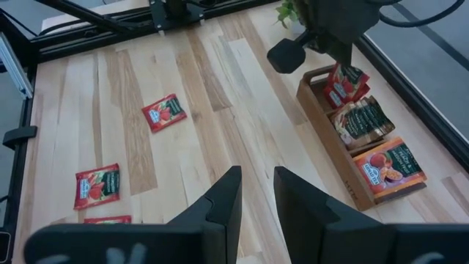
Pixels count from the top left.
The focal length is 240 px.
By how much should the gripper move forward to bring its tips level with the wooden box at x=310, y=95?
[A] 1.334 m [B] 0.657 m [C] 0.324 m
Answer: C
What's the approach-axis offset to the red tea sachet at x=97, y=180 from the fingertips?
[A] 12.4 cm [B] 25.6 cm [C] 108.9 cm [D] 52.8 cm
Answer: B
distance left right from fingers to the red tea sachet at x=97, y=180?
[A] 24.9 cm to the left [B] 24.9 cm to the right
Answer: A
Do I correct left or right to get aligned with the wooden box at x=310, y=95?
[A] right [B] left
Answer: A
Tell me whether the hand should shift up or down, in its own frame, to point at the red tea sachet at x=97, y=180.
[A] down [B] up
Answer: A
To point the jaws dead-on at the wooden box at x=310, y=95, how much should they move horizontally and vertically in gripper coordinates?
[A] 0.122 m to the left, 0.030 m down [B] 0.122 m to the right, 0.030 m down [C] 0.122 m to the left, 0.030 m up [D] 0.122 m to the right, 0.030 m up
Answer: B
